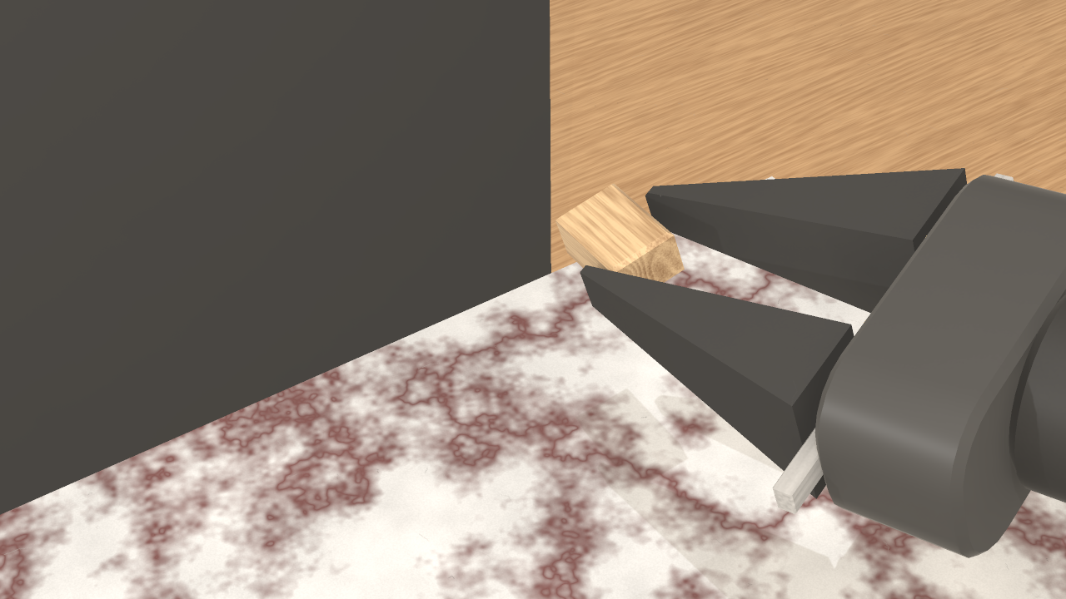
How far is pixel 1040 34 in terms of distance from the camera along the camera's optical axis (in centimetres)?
251.3

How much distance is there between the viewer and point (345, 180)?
42.43 inches

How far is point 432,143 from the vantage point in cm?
110.4

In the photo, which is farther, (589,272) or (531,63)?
(531,63)

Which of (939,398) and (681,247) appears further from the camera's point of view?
(681,247)

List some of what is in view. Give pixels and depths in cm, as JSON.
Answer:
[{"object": "block", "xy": [620, 237], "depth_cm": 51.2}]

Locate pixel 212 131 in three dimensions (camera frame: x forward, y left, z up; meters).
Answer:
(0.997, 0.190, 0.100)

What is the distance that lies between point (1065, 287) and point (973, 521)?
2.52 inches

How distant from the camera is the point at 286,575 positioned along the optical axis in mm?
719

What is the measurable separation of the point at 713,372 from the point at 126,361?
665 mm

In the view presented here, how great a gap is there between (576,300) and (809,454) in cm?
42.2

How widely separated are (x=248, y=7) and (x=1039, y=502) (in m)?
0.515

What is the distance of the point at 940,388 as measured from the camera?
0.413 metres

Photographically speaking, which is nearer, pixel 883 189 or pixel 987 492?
pixel 987 492

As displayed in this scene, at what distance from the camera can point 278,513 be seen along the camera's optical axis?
0.746m

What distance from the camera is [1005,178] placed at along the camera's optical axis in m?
0.490

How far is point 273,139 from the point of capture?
1.027 metres

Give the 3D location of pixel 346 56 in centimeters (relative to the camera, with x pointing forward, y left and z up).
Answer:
(102.4, 11.4, 14.8)
